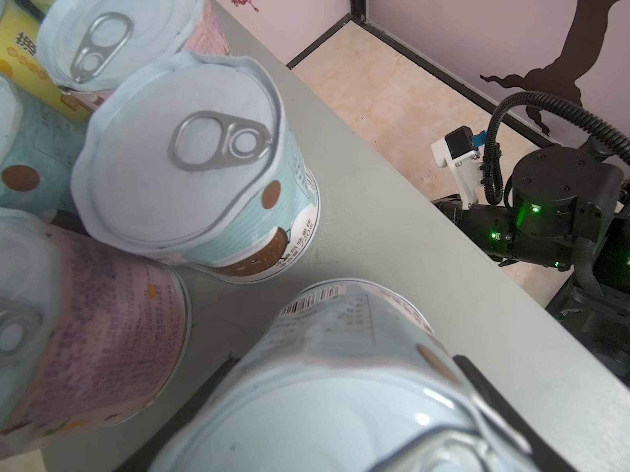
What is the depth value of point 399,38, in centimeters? 65.9 cm from the camera.
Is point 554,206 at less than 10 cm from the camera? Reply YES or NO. NO
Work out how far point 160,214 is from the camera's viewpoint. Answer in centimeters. About 8.9 cm.
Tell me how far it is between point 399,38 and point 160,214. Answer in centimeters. Roughly 79.6 cm.
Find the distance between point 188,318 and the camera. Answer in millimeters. Looks like 139 mm.
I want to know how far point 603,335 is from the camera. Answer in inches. Point 603,335 sits about 10.5 in away.
